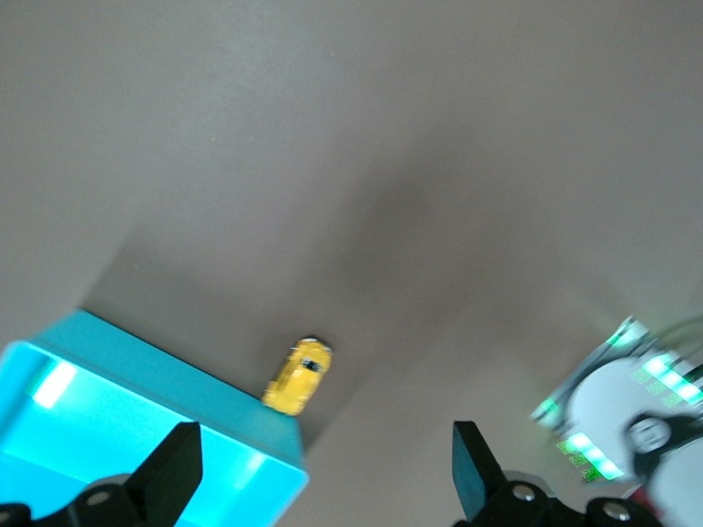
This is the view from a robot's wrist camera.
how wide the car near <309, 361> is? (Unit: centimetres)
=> About 4.8 cm
